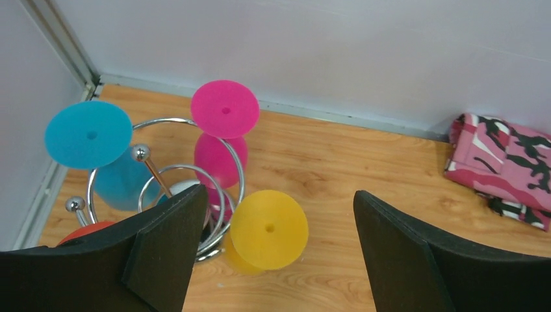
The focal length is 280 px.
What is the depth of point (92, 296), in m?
0.062
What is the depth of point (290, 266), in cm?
48.5
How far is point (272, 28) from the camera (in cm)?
45.0
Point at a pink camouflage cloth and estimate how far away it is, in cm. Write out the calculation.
Pixel: (498, 162)
Opposite edges: (489, 207), (518, 124)
Span in the image = √((518 − 489)² + (207 − 124)²) = 88 px
Real span ≈ 19.4 cm
Distance from the camera = focal length × real span / span in the image = 280 × 19.4 / 88 = 61.7 cm
